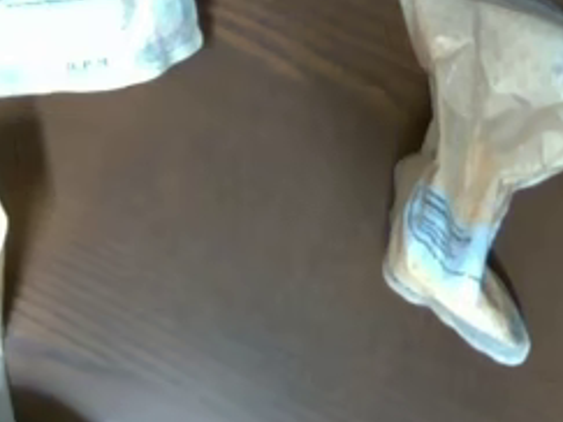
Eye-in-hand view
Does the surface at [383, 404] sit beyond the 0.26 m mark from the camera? yes
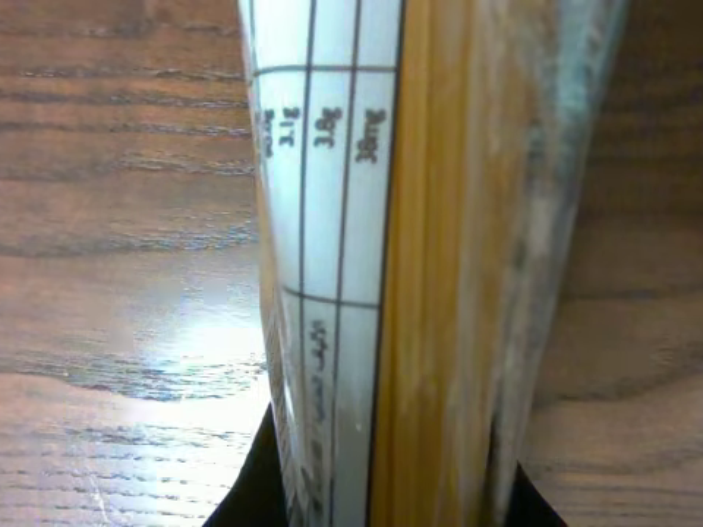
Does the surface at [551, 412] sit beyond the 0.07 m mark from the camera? yes
